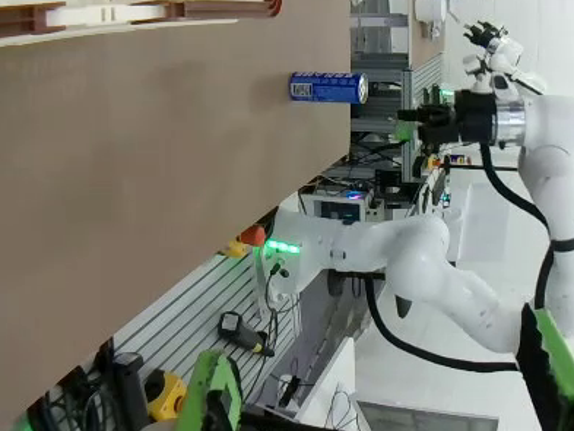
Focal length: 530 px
point (145,231) compared to the basket @ (98,10), nearer ... The basket @ (98,10)
camera-to-blue can @ (327,86) distance ... 91.0 centimetres
depth reading for point (494,53) ... 246.9 centimetres
point (335,0) camera depth ... 104.4 centimetres
point (282,370) observed depth ... 133.3 centimetres
depth at point (266,316) ... 123.7 centimetres
